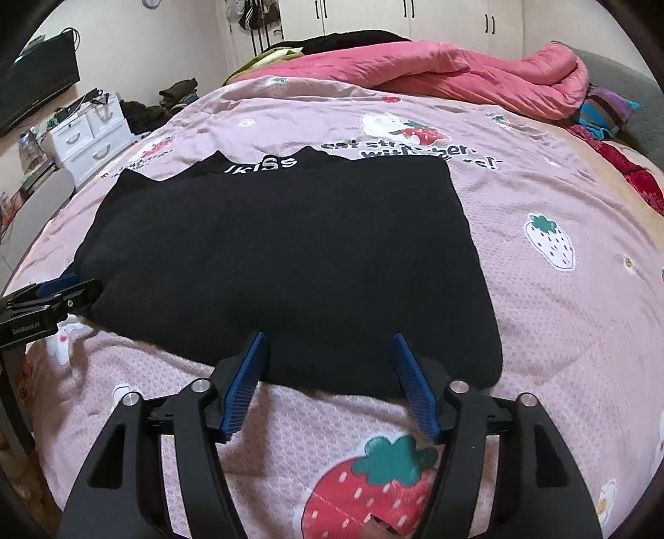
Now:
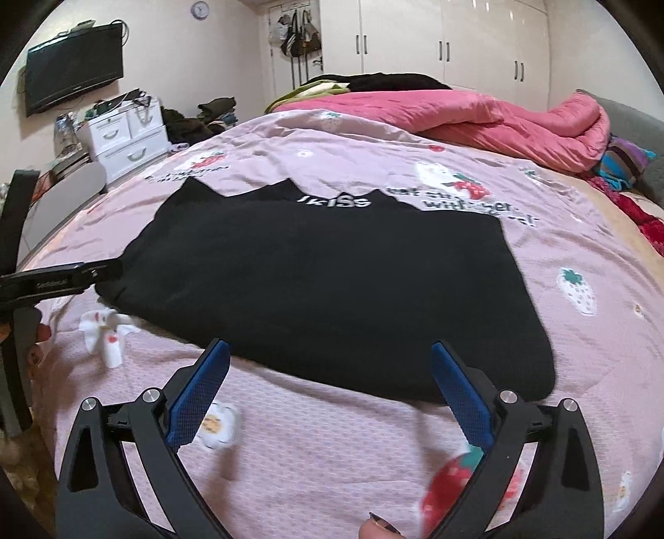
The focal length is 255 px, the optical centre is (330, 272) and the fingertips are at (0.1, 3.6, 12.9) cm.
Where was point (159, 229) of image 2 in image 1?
[97, 229]
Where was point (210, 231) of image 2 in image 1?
[139, 219]
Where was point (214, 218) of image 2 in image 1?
[146, 206]
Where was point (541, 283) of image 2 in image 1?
[501, 232]
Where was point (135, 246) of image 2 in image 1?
[81, 249]
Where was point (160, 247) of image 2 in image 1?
[97, 243]
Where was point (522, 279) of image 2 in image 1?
[467, 227]
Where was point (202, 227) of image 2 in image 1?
[133, 216]
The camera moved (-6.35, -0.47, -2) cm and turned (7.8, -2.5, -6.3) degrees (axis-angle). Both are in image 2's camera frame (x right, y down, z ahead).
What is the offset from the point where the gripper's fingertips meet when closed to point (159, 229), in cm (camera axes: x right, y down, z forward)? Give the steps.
Match in image 1: (97, 229)
Lens distortion: too large to triangulate
Depth ~ 25.6 cm
Right of the camera ~ -20.8 cm
Down from the camera ~ -5.2 cm
Offset = (right, down, depth) - fingertips = (-20.8, -5.2, 25.6) - (0.1, 3.6, 12.9) = (-20.9, -8.8, 12.7) cm
Would the fingertips close on that exact spot? no
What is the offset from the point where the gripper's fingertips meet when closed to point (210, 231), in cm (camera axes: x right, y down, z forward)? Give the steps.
Match in image 1: (139, 219)
Lens distortion: too large to triangulate
Depth ~ 26.0 cm
Right of the camera ~ -13.4 cm
Down from the camera ~ -4.6 cm
Offset = (right, down, depth) - fingertips = (-13.4, -4.6, 26.0) - (0.1, 3.6, 12.9) = (-13.5, -8.2, 13.1) cm
Would the fingertips close on that exact spot? no
